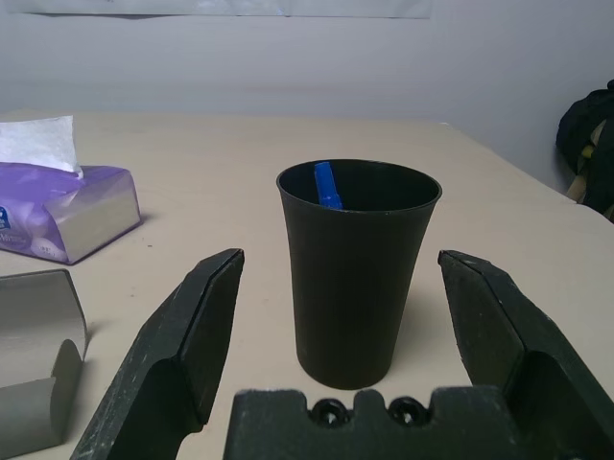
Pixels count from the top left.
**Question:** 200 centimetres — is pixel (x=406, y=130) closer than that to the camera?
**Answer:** yes

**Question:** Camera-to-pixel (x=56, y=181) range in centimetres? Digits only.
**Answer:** 33.5

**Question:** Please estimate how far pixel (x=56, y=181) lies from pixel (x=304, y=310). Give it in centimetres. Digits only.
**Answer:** 26.9

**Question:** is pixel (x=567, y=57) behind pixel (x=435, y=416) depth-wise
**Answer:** yes

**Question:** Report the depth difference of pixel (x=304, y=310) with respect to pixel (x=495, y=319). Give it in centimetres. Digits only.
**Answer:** 12.2

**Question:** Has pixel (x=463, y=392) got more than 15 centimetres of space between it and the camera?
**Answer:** no

